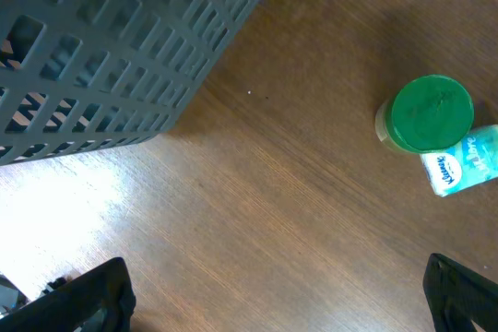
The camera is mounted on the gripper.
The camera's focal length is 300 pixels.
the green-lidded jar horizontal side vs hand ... right
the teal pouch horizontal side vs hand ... right
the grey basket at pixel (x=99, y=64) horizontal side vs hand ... left
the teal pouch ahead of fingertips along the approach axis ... 200 millimetres
